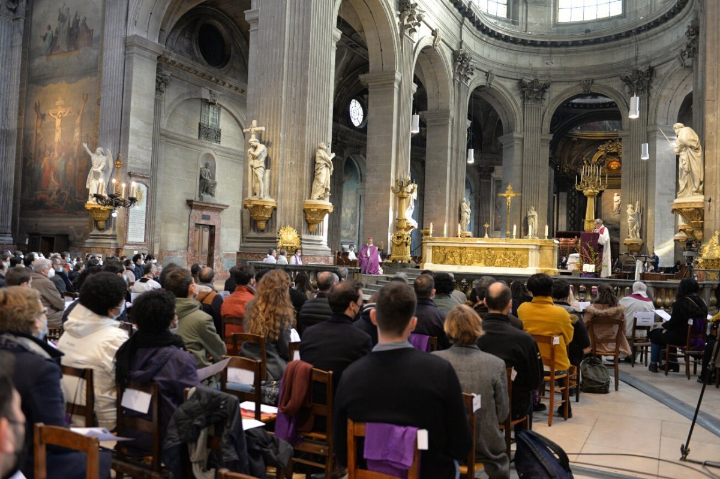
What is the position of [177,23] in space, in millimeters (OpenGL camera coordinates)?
(-6742, 7997, -21234)

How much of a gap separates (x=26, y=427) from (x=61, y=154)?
65.7ft

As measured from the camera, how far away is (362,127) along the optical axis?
32.4 m

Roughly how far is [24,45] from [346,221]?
669 inches

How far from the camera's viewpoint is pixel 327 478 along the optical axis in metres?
3.43

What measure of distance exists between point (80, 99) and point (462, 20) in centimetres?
1623

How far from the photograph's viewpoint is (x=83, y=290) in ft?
11.1

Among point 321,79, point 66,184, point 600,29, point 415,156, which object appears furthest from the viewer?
point 415,156

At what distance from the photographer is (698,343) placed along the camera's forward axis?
788cm

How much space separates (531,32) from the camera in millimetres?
29688

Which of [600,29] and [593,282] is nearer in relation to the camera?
[593,282]

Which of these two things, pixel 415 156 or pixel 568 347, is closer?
pixel 568 347

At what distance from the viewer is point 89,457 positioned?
7.02 ft

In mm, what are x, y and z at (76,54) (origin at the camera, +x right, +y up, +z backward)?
(-9847, 6440, -19922)

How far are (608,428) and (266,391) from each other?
3271 millimetres

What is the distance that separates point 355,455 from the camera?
257 centimetres

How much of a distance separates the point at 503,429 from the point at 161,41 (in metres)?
19.9

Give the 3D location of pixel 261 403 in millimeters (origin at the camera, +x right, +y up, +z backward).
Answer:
(-698, -1158, -4055)

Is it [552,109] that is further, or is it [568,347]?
[552,109]

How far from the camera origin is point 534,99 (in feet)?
95.7

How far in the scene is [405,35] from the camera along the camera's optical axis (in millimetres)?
20688

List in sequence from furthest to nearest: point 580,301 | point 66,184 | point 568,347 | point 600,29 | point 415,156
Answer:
point 415,156, point 600,29, point 66,184, point 580,301, point 568,347

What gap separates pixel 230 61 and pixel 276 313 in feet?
70.1
